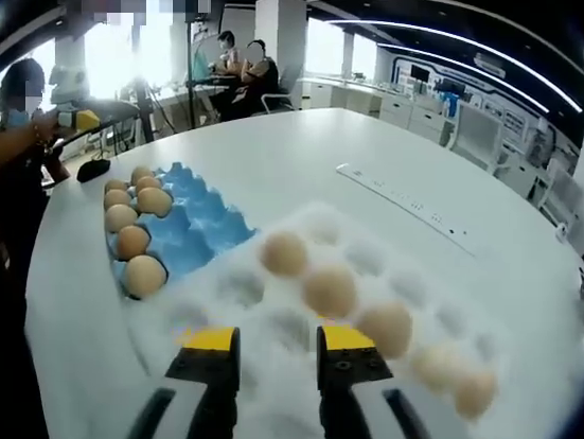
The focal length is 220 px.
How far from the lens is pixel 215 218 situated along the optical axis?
241 mm

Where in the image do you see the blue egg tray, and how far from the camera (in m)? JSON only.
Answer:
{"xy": [201, 227], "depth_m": 0.211}

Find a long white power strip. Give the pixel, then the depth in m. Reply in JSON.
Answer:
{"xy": [403, 200], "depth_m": 0.345}

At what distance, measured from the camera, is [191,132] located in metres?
0.584

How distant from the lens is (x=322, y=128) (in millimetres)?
637

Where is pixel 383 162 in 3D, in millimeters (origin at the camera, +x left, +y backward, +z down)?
(-208, -465, -128)

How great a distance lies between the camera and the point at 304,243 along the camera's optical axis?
198mm

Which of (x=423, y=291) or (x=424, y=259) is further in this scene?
(x=424, y=259)

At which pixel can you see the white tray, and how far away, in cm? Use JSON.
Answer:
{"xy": [254, 291], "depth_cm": 16.4}

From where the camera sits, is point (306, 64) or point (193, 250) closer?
point (193, 250)

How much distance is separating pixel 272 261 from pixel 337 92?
3291 millimetres

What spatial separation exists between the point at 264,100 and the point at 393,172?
182.3 cm

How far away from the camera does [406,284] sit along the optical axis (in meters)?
0.177

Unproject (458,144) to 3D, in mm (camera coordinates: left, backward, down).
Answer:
(-1388, -1392, -619)

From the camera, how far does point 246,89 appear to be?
1893 mm

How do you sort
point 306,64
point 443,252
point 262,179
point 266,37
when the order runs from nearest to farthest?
1. point 443,252
2. point 262,179
3. point 266,37
4. point 306,64

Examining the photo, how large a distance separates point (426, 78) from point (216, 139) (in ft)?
19.801

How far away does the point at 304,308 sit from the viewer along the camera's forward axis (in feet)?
0.509

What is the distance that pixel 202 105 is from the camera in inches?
72.81

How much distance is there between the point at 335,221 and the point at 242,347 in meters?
0.160
